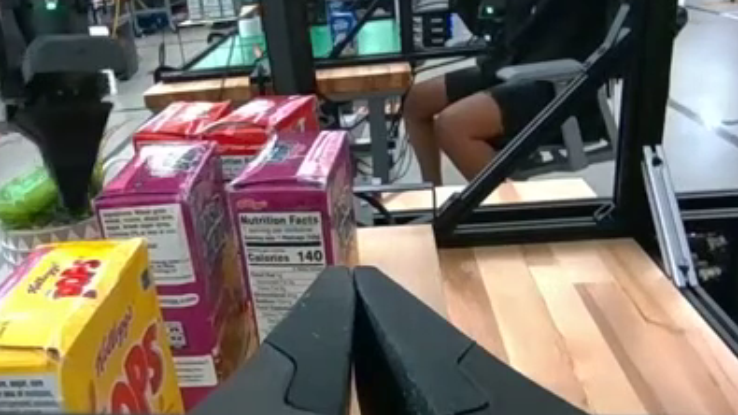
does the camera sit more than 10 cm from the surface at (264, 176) yes
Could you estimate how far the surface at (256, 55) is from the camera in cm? 211.8
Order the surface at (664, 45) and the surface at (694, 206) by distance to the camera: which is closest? surface at (664, 45)
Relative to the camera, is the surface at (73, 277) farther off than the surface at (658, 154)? no
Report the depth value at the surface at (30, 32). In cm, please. 35.8
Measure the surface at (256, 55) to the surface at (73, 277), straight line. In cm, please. 203.7
